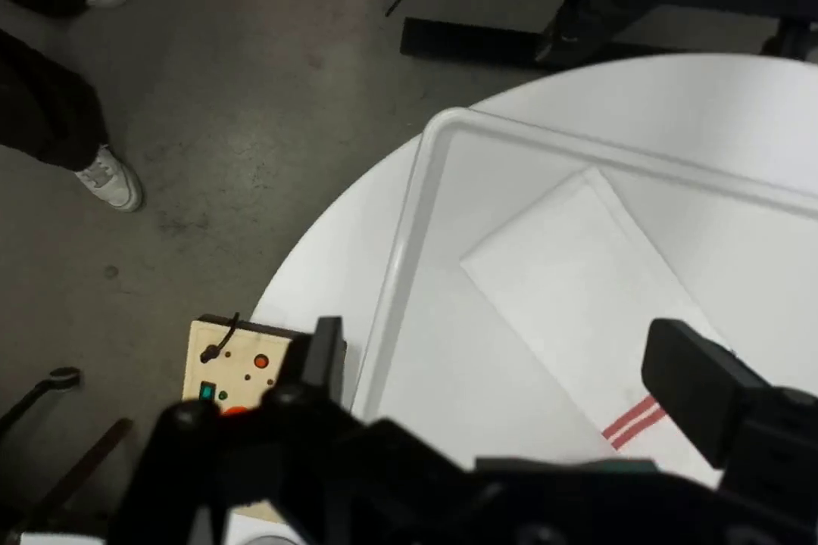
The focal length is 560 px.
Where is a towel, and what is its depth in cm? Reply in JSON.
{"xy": [569, 271], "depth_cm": 52.7}
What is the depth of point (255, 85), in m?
1.229
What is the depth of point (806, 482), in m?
0.087
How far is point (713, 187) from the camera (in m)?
0.491
